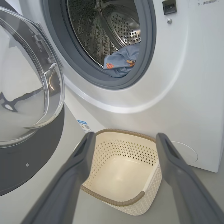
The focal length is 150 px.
Would the spot at x=108, y=98 be more than 70 cm from the camera in this shot? Return JSON. Answer: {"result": false}
Would the clothes at x=121, y=62 be more than 110 cm from the camera in this shot? Return JSON. Answer: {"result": false}
Would the spot at x=151, y=23 be more than 50 cm from the camera in this shot? Return JSON. Answer: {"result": false}
Would the spot at x=192, y=31 be more than 10 cm from the camera in this shot? Return JSON. Answer: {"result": true}
